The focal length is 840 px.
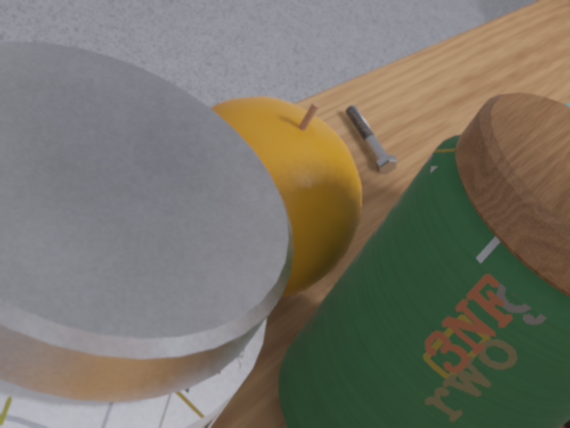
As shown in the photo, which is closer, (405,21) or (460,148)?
(460,148)

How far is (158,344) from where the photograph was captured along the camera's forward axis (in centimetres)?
11.9

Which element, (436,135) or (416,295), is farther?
(436,135)

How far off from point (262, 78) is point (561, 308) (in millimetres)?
1806

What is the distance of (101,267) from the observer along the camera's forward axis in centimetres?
12.4

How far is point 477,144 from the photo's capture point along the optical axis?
0.21m

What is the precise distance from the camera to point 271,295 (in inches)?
5.38

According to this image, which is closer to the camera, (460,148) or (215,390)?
(215,390)

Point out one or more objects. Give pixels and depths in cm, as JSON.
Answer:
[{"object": "bolt", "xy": [371, 142], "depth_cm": 40.7}]

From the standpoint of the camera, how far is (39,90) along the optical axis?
146 mm

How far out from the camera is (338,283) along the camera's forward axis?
0.26m

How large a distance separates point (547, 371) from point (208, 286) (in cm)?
11.1

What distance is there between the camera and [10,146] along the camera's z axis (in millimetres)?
133

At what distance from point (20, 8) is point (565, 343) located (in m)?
1.71

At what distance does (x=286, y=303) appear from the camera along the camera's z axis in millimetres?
309

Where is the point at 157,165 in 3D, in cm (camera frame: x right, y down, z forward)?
(-2.2, -0.8, 14.6)

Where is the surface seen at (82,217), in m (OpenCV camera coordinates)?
(-0.031, 0.000, 0.129)

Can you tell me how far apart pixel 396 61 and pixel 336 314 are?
0.932 ft
